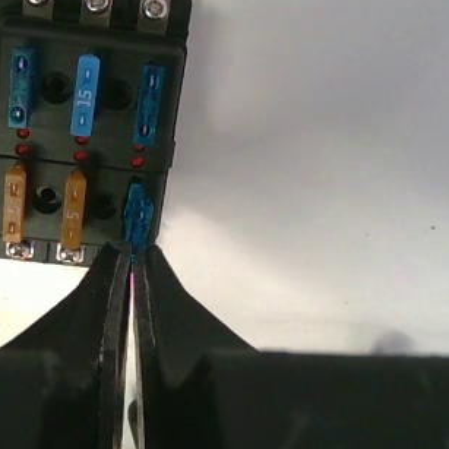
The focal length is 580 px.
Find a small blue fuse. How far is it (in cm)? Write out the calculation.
Pixel: (22, 54)
Endpoints: (18, 128), (23, 48)
Size in pixels = sqrt((23 - 18)^2 + (128 - 48)^2) = 80 px
Physical size: about 2.1 cm
Depth = focal length * physical size / size in pixels = 580 * 2.1 / 80 = 15.2 cm
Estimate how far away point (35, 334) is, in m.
0.086
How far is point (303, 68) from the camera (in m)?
0.164
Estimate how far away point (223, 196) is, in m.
0.178
